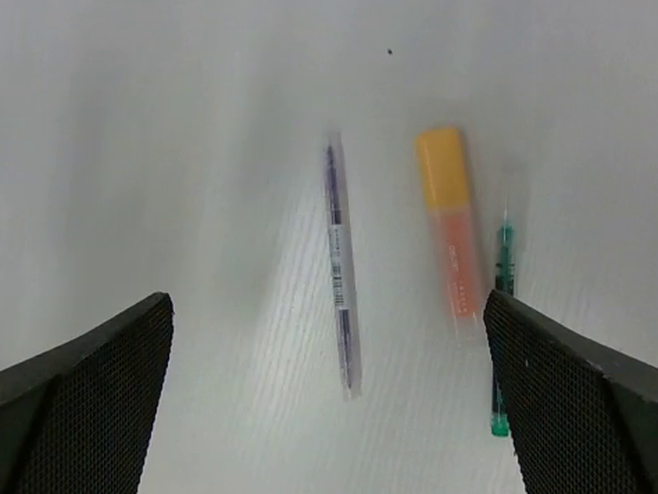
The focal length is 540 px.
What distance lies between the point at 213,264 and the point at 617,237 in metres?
0.228

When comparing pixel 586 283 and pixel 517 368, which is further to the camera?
pixel 586 283

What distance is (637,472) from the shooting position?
7.4 centimetres

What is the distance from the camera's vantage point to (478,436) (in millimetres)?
300

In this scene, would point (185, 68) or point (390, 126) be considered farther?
point (185, 68)

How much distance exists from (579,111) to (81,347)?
0.268m

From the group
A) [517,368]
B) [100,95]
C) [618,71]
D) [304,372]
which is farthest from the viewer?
[100,95]

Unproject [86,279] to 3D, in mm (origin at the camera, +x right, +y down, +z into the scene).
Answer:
(-158, 21, 355)

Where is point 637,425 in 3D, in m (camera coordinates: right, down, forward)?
(0.042, 0.024, 0.074)

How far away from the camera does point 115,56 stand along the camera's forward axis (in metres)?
0.346

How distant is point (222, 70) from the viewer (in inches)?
12.94

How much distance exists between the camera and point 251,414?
1.086 feet

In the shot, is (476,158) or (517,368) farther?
(476,158)

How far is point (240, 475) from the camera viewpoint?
13.16 inches

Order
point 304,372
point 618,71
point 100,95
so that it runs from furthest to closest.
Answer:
point 100,95, point 304,372, point 618,71

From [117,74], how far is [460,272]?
9.74 inches

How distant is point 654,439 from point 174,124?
0.318 meters

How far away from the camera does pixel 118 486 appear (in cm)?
11.0

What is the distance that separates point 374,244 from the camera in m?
0.310

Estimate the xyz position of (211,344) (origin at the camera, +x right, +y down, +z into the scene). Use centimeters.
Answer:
(-7.2, 6.0, 33.6)

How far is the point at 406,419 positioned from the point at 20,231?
0.281 meters

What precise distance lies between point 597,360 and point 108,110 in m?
0.333

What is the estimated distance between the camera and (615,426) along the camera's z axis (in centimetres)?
8.0
